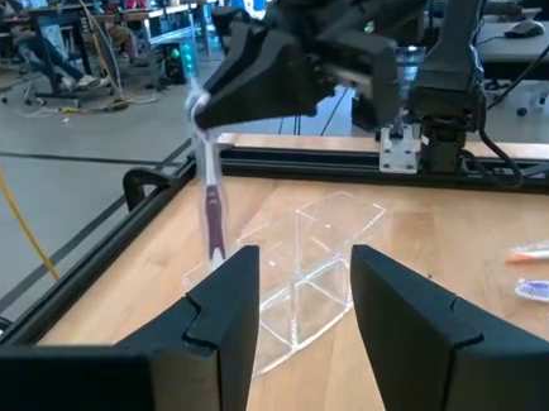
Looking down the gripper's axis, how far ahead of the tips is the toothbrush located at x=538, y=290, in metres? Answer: approx. 0.210m
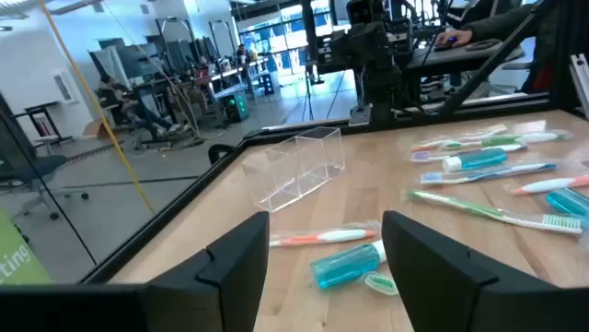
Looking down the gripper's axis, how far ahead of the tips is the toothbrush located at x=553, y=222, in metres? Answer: approx. 0.177m
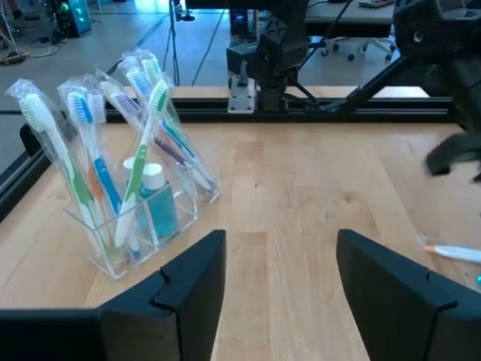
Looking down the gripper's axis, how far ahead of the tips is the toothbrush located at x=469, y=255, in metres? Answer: approx. 0.222m
